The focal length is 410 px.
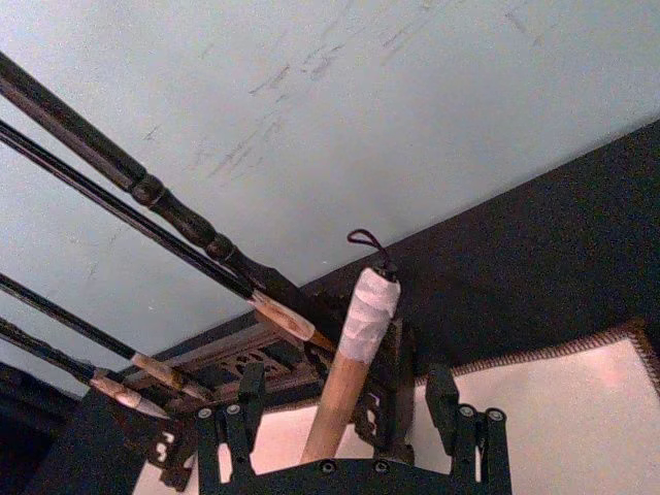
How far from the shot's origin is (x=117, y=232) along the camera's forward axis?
467 millimetres

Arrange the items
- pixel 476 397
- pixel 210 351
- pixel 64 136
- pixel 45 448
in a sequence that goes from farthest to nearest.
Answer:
pixel 45 448
pixel 210 351
pixel 476 397
pixel 64 136

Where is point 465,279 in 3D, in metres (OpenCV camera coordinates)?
(0.101, 0.024, 0.296)

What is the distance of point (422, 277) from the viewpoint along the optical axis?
1.082 feet

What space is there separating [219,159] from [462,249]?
22.2 centimetres

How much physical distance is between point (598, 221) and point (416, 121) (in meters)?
0.139

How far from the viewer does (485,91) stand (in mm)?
279

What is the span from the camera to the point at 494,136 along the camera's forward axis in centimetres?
30.1

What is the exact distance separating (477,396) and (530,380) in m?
0.031

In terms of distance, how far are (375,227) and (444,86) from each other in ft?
0.475

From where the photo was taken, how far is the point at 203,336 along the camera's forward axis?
590 mm

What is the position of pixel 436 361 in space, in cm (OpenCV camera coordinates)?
(7.2, 7.5, 26.9)

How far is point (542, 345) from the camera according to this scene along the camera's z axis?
22.5 cm

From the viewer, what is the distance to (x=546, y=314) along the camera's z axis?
23.5 cm

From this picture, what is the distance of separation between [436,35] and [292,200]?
0.607 feet

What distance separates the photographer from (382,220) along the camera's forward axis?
378 mm

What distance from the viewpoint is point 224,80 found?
0.307 m

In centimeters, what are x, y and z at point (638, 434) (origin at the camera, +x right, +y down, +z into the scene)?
(13.3, 8.0, 17.2)

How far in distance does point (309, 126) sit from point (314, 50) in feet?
0.195

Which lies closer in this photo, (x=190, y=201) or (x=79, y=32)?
(x=79, y=32)

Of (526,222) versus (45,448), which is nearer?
(526,222)

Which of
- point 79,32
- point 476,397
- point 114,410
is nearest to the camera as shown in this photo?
point 476,397

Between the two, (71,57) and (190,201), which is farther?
(190,201)
